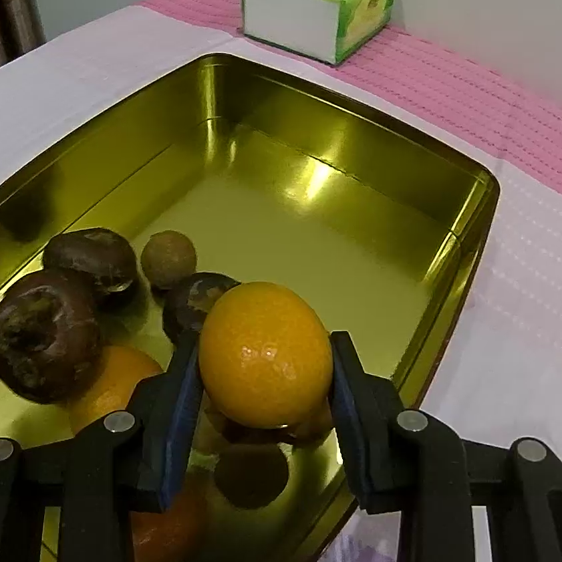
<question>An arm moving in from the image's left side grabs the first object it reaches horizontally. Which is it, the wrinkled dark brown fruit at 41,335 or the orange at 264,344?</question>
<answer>the wrinkled dark brown fruit</answer>
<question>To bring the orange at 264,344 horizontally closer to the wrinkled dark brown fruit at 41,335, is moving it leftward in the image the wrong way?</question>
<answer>no</answer>
